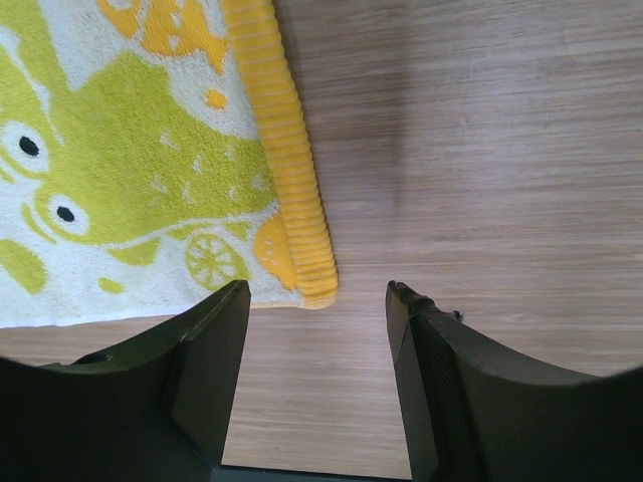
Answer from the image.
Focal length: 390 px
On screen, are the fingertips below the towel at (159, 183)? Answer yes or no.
Yes.
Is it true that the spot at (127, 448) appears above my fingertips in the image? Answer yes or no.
No.
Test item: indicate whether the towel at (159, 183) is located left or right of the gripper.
From what I can see, left.
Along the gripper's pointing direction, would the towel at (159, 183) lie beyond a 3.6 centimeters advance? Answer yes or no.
Yes.
